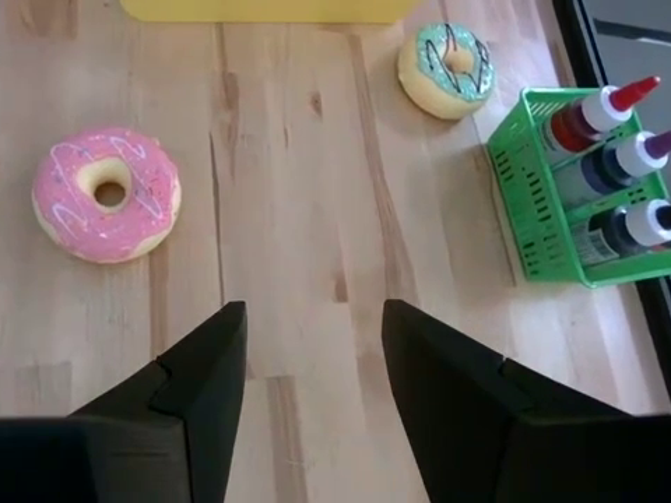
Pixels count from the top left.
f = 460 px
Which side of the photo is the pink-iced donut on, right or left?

Left

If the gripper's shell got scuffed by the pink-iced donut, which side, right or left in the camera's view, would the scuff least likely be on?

Right

